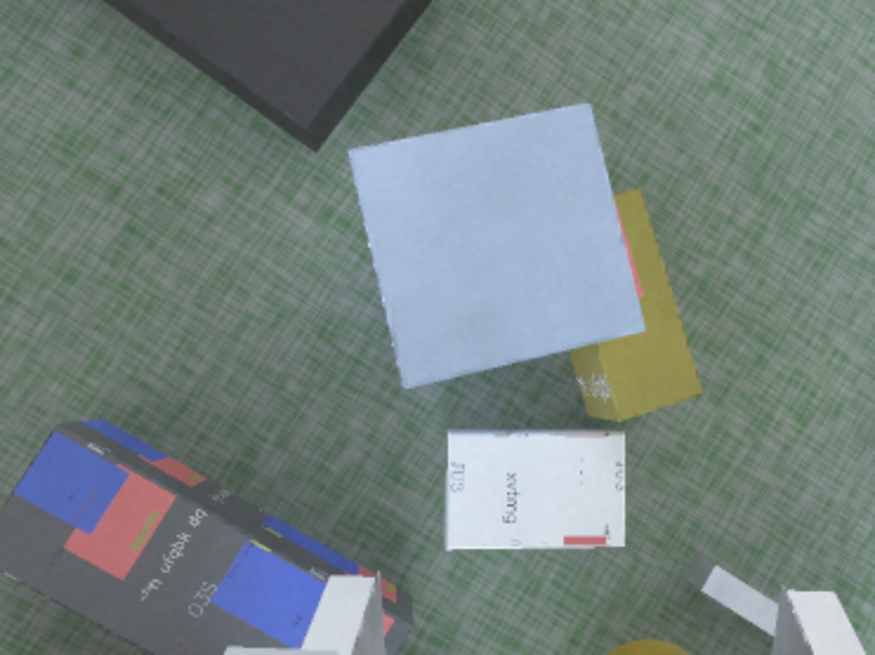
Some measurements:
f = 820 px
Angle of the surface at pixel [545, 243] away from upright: 90 deg
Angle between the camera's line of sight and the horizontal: 85 deg
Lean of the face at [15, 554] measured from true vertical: 90 deg
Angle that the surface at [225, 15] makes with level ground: 0 deg
